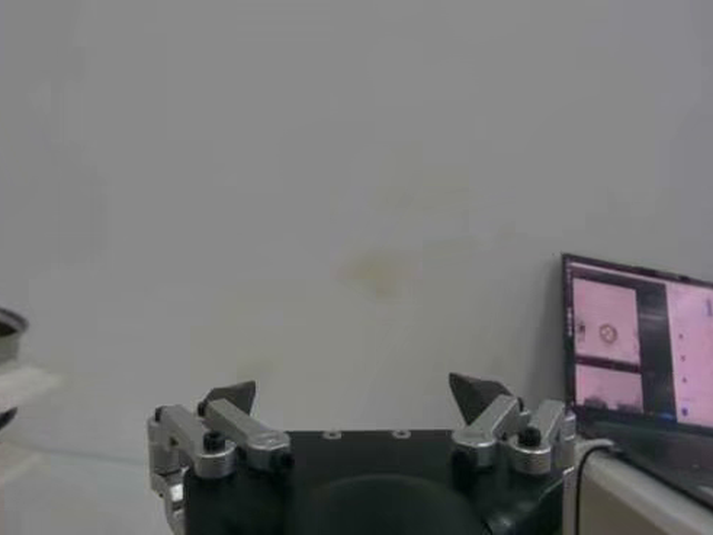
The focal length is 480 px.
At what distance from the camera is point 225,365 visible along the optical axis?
26.72 inches

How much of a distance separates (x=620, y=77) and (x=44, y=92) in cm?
88.4

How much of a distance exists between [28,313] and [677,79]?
1.077 m

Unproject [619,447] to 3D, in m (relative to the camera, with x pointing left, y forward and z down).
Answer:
(-0.313, 0.579, 0.214)

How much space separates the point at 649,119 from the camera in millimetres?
817

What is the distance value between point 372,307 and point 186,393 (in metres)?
0.296

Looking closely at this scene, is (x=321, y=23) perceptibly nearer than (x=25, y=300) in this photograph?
No

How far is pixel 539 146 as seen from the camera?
77.7 cm

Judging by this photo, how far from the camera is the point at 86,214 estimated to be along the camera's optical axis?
25.49 inches

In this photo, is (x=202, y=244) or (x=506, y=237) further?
(x=506, y=237)

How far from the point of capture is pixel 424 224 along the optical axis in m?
0.738

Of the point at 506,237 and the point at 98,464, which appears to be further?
the point at 506,237

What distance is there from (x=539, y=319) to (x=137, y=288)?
2.004ft

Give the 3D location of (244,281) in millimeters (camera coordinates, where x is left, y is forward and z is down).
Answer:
(163, 686, 20)

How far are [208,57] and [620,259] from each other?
0.717 m

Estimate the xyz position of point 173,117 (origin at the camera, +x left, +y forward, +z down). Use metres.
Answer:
(0.261, 0.671, -0.214)

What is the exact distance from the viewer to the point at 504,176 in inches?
30.11

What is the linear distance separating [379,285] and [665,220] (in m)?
0.502

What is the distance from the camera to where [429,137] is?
0.742 m

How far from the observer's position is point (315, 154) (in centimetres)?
70.8

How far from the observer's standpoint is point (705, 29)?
839mm
